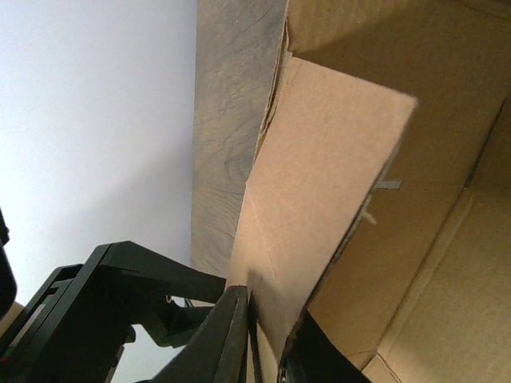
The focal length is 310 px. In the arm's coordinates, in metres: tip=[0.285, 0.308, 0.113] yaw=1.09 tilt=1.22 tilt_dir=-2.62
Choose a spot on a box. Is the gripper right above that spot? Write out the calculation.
Box: pixel (375, 223)
Going straight down, the gripper lands at: (470, 279)
Offset right in the image ≈ -0.013 m
Offset up in the image ≈ 0.025 m
Image right, in the arm's axes = (cos(yaw), sin(yaw)) = (cos(1.09), sin(1.09)) = (0.462, 0.887)
Image up, in the arm's axes = (-sin(yaw), cos(yaw)) = (-0.887, 0.462)
Move = offset right * image right + offset up * image up = -0.013 * (0.462, 0.887) + 0.025 * (-0.887, 0.462) = (-0.028, 0.000) m
New position = tip + move = (0.285, 0.308) + (-0.028, 0.000) = (0.257, 0.308) m
Length of the move = sqrt((-0.028)^2 + 0.000^2) = 0.028 m
Lined up (within 0.02 m)? 0.028 >= 0.02, so no
